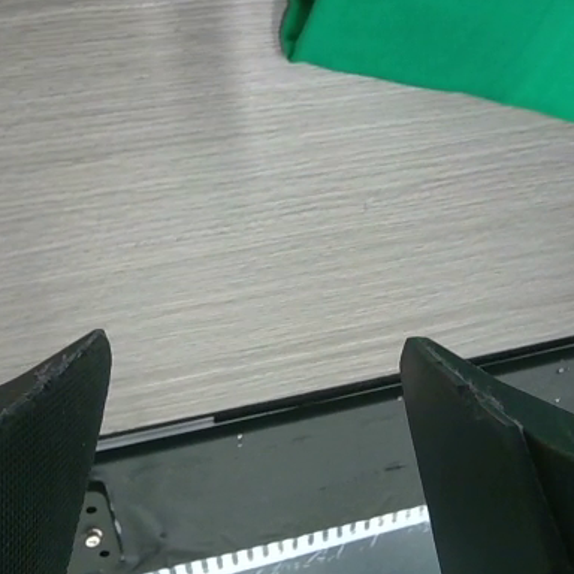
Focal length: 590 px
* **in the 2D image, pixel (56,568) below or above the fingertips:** Below.
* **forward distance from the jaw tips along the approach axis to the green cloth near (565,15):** 20 centimeters.
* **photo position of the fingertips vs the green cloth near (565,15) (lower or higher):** Lower.
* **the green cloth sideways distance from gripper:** Right 15 centimeters.
